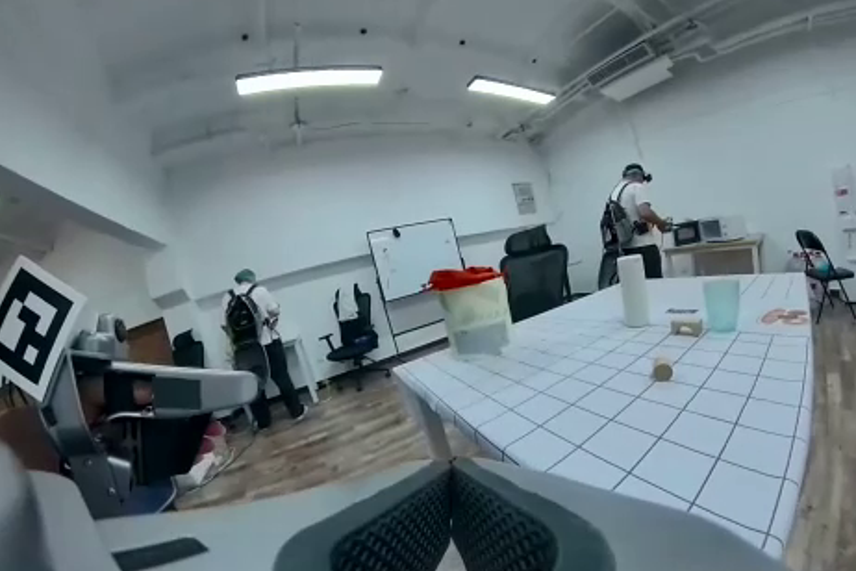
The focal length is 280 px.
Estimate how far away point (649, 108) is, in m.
2.833
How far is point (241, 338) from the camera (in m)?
2.167
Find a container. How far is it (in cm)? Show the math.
Position in the image: (473, 295)
Edge pixels: (465, 270), (478, 352)
Size in pixels = √((478 − 465)² + (352 − 270)²) = 83 px
Actual size ≈ 20.1 cm
Distance from the camera = focal length × actual size ÷ size in pixels = 280 × 20.1 ÷ 83 = 67.8 cm
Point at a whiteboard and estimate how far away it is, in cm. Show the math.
Position in the image: (408, 253)
Edge pixels: (376, 267), (457, 246)
Size in pixels = √((457 − 376)² + (267 − 246)²) = 84 px
Actual size ≈ 113.6 cm
Distance from the camera = focal length × actual size ÷ size in pixels = 280 × 113.6 ÷ 84 = 378.7 cm
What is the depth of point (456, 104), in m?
3.356
